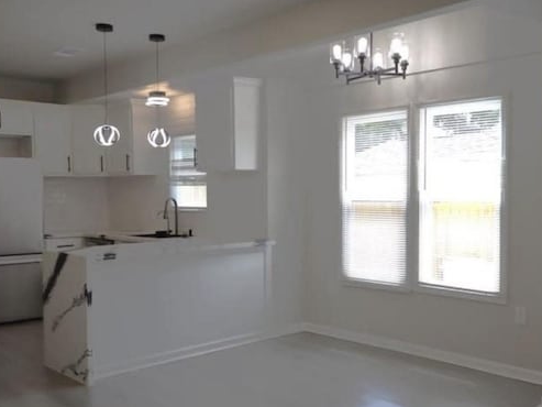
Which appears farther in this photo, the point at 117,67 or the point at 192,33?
the point at 117,67

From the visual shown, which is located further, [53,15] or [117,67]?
[117,67]

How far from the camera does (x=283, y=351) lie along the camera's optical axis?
5.36 meters

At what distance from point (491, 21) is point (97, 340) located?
3.55 metres

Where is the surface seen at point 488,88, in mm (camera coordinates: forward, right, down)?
(4745, 1662, -877)

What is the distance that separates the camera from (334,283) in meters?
6.01

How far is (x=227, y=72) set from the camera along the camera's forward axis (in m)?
5.53

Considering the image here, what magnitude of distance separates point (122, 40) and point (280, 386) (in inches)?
129

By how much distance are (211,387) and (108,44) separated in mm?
3211

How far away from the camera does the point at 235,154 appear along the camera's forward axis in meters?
5.81

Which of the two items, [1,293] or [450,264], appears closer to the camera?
[450,264]

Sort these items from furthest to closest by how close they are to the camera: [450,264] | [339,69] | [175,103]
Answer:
[175,103]
[450,264]
[339,69]

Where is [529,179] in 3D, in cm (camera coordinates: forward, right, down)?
(456, 190, -17)

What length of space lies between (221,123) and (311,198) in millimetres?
1154

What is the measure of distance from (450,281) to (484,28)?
2.00 metres

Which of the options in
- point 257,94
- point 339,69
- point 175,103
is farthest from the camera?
point 175,103

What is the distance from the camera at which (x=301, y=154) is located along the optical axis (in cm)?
621

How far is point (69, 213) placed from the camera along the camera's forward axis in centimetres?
786

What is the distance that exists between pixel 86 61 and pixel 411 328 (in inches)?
163

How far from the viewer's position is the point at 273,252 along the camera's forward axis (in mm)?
5974

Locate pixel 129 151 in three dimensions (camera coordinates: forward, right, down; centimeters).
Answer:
(720, -162, -60)

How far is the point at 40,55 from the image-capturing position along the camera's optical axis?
6.23 metres

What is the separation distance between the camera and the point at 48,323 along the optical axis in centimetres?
498
